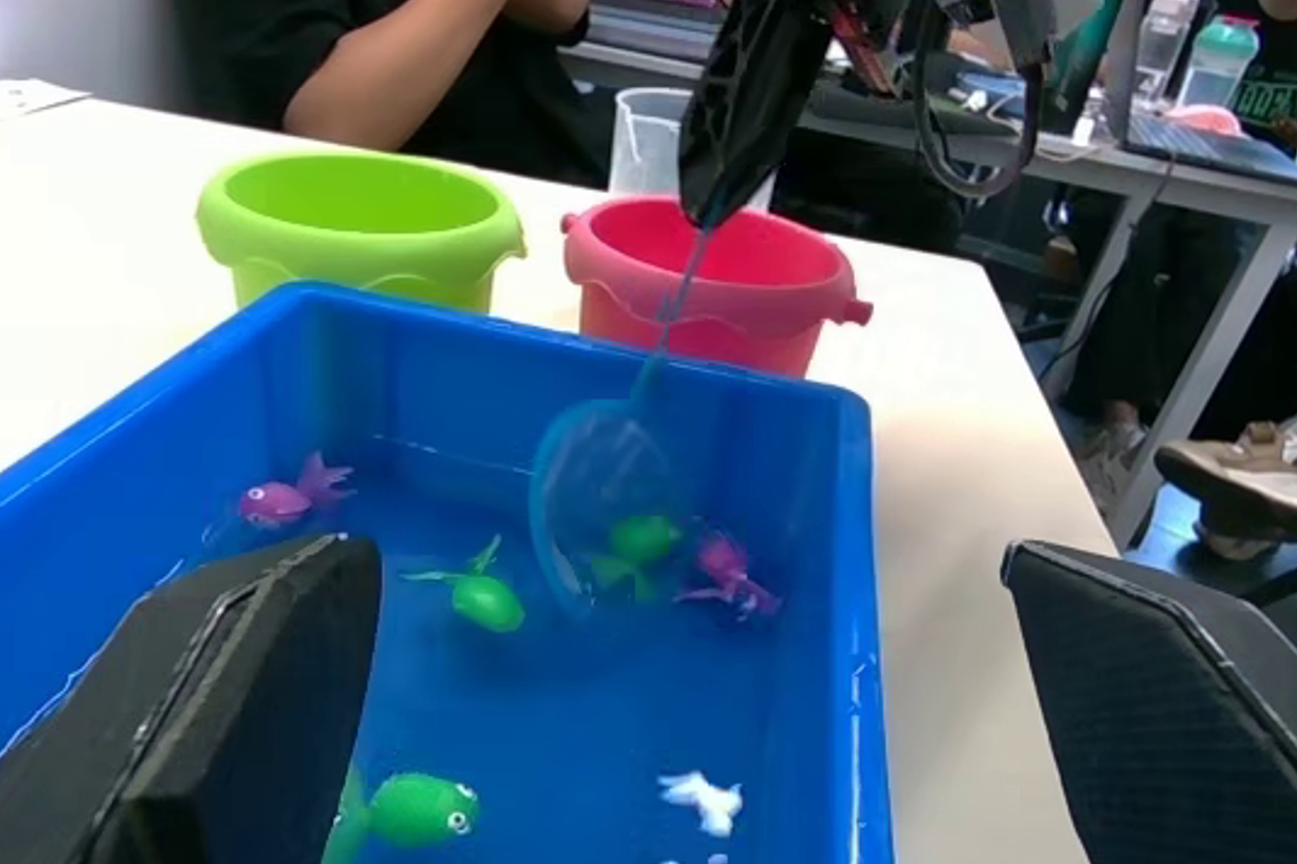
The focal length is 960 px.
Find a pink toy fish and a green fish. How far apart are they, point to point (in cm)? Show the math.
Pink toy fish: pixel (271, 505), depth ≈ 27.6 cm
Green fish: pixel (417, 809), depth ≈ 18.6 cm
Difference in the image plane ≈ 8.9 cm
Depth difference = 27.6 - 18.6 = 9.0 cm
Distance = sqrt(difference in the image plane^2 + depth difference^2) = sqrt(8.9^2 + 9.0^2) = 12.7 cm
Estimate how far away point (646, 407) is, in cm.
28.4
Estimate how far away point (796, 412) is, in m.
0.28
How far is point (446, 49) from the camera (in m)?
0.82
